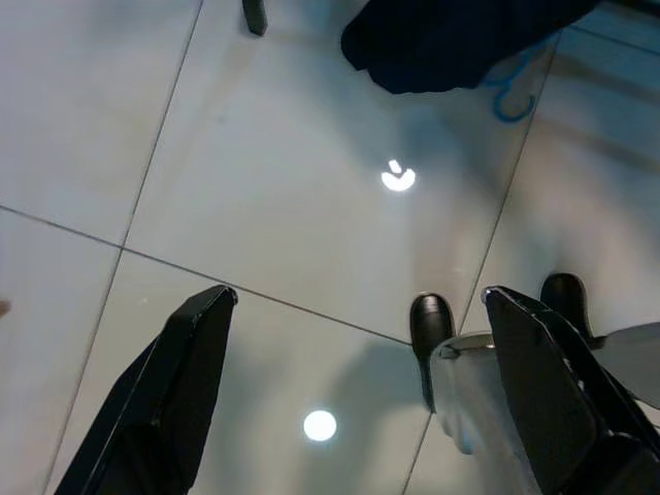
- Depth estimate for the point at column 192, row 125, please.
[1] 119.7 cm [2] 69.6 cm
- [2] 69.6 cm
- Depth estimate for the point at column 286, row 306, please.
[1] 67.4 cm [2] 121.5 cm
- [1] 67.4 cm
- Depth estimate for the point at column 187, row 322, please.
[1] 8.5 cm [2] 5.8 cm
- [1] 8.5 cm
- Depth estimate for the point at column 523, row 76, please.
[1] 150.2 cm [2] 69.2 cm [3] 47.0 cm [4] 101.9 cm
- [2] 69.2 cm
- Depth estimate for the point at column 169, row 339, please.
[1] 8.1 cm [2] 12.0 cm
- [1] 8.1 cm
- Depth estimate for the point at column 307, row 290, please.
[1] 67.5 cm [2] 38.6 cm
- [1] 67.5 cm
